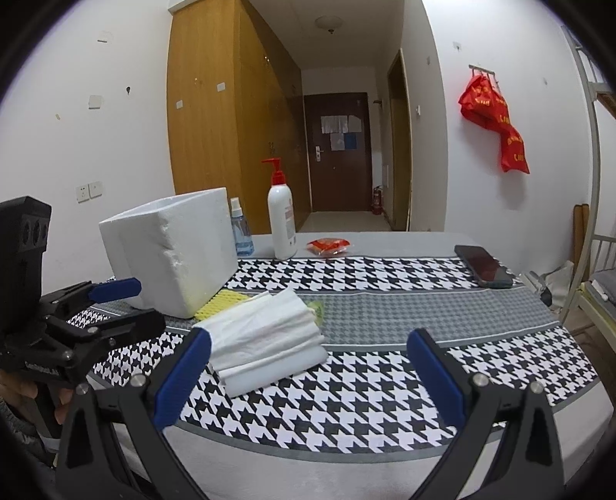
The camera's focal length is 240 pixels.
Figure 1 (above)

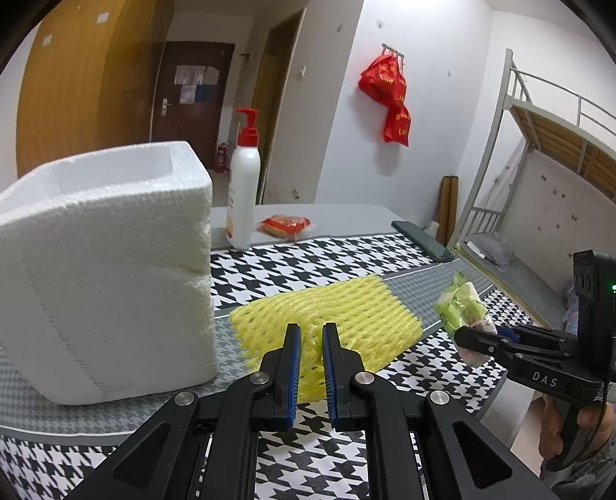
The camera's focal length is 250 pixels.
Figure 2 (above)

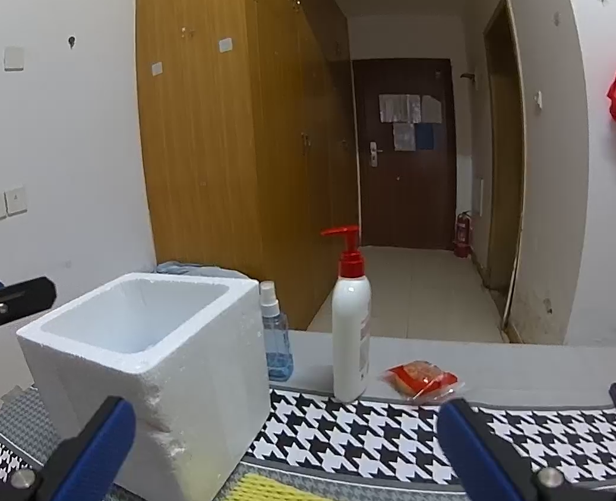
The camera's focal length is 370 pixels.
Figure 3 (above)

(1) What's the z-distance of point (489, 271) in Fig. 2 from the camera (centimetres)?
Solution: 114.7 centimetres or so.
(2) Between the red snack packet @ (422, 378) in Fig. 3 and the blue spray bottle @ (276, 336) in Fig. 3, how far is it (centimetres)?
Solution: approx 18.5 centimetres
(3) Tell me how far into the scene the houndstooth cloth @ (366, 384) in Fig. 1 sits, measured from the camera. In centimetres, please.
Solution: It's roughly 19.5 centimetres from the lens.
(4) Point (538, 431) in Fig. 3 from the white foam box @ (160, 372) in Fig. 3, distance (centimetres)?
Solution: ~38.2 centimetres
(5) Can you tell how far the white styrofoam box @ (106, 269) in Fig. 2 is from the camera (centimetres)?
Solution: That's 7.8 centimetres.
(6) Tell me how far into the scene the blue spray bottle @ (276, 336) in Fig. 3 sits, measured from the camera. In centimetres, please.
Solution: It's 44.0 centimetres away.
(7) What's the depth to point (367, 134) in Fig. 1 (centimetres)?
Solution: Its depth is about 332.3 centimetres.
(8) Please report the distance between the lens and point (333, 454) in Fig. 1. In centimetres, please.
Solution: It's about 13.4 centimetres away.
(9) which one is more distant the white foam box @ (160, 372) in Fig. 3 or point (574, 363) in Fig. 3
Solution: Point (574, 363) in Fig. 3 is further away.
